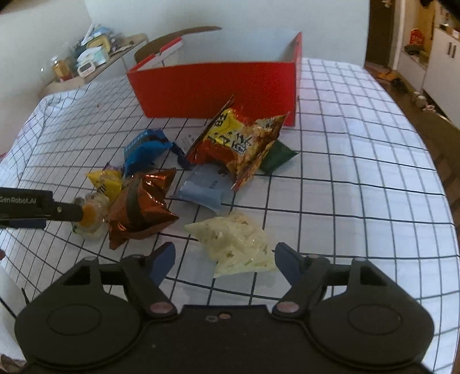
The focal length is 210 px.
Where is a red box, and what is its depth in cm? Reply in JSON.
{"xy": [194, 74], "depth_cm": 26.9}
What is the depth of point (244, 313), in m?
0.056
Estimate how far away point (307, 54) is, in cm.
96.7
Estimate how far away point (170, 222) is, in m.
0.209
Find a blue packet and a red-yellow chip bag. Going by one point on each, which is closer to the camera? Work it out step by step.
Blue packet: pixel (208, 183), depth ≈ 24.3 cm
Red-yellow chip bag: pixel (232, 140), depth ≈ 21.8 cm
Compare the depths: 21.8 < 24.3
Closer: red-yellow chip bag
